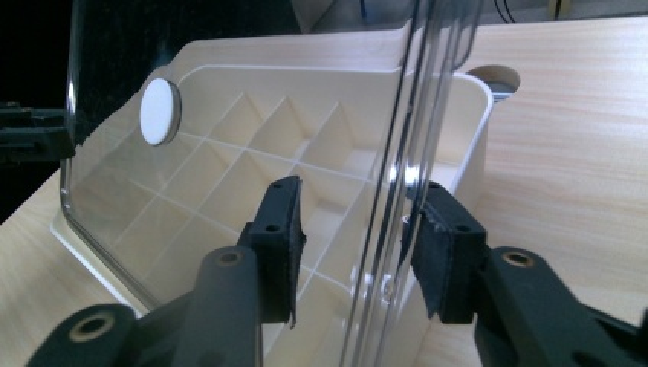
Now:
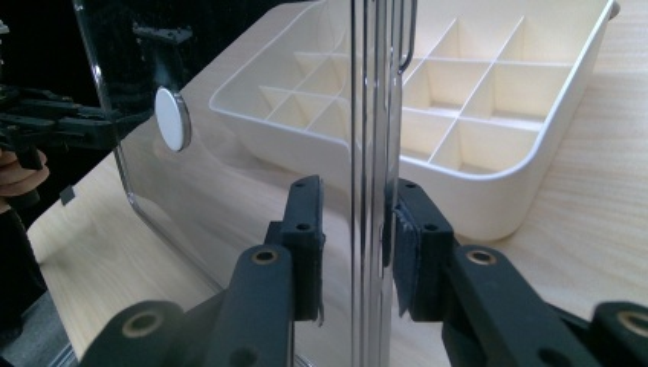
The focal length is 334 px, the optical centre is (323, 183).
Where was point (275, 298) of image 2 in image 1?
on the gripper
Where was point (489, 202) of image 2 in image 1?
out of view
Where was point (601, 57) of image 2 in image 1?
[499, 148]
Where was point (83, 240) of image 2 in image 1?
out of view
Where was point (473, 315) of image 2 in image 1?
on the gripper
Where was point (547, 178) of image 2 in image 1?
[432, 331]
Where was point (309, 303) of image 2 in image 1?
on the gripper
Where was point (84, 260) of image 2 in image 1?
out of view
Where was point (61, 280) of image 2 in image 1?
out of view
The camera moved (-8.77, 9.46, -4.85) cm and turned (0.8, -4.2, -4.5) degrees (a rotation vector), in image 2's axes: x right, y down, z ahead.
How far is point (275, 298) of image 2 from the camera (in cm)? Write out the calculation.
Same point in image 1: it moves with the camera, so can't triangulate
Estimated depth ≈ 5.8 cm
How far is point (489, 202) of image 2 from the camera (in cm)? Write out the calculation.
Same point in image 1: out of view, so can't triangulate
Estimated depth ≈ 17.5 cm
